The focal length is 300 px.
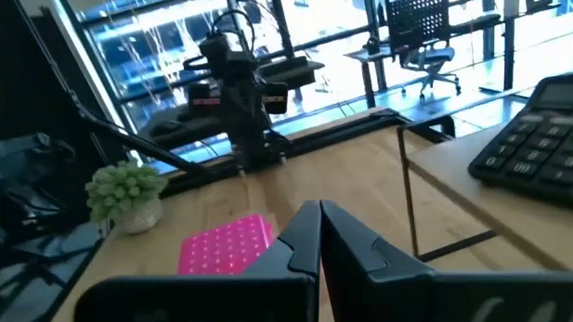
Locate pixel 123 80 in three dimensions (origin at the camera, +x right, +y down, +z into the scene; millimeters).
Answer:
(-1879, -930, 3484)

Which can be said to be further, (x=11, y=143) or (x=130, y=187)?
(x=11, y=143)

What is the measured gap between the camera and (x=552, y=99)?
0.876ft

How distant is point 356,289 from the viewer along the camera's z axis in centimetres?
6.6

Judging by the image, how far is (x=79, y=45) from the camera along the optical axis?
3.181 metres

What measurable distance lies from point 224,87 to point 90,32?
11.941ft

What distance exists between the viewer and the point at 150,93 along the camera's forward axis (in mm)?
3560

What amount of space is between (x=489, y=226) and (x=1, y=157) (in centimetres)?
96.2

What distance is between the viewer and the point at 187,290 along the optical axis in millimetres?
34

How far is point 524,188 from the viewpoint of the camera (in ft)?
0.686

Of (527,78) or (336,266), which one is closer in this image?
(336,266)

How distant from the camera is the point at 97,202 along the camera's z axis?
57.4cm

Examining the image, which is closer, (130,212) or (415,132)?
(130,212)

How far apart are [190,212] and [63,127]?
12.85 inches

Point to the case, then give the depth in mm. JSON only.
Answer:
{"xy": [227, 243], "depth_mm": 406}

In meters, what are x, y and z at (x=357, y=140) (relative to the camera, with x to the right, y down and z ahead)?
(0.182, -0.052, 0.771)

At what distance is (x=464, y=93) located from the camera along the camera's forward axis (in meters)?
3.354

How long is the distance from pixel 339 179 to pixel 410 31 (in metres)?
2.121
